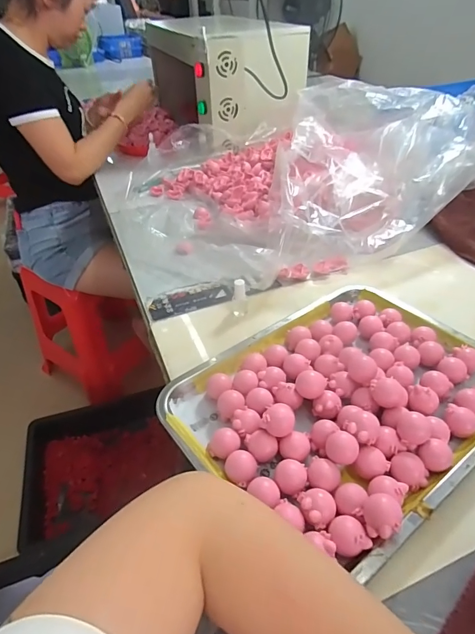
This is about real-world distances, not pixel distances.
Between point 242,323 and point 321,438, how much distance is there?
218 mm

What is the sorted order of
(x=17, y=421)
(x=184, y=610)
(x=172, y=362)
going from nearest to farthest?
(x=184, y=610) < (x=172, y=362) < (x=17, y=421)

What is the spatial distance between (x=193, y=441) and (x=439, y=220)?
59.7 centimetres

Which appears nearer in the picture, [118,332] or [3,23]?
[3,23]

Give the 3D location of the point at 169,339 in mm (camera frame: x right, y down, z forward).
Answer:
(-92, 31, 545)

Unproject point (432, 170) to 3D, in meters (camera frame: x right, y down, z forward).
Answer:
(0.310, -0.232, 0.647)

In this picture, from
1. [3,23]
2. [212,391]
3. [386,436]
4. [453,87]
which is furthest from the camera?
[453,87]

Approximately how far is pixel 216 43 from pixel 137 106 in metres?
0.31

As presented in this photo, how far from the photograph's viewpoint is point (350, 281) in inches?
24.72

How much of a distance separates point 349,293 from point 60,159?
30.36 inches

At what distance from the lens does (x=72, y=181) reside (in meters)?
1.00

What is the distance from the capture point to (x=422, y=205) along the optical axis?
0.65m

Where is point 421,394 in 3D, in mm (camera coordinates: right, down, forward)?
(190, 80, 420)

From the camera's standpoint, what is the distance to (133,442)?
49.70 inches

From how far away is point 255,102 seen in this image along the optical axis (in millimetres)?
940

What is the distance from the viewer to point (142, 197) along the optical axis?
2.965 feet

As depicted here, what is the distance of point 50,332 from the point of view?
151.3 cm

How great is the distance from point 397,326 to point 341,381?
12.6 cm

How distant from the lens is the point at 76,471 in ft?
3.97

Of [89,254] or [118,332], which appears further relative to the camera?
[118,332]

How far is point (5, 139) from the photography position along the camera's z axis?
1.02 meters

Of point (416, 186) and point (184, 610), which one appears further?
point (416, 186)

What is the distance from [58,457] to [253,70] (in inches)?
46.18
